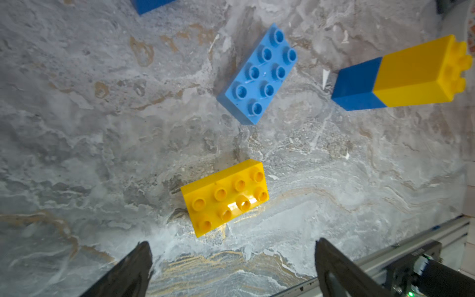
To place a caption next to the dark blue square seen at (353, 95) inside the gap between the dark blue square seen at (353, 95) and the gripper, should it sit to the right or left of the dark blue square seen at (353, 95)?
left
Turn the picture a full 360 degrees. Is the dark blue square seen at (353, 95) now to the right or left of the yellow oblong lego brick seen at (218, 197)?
right
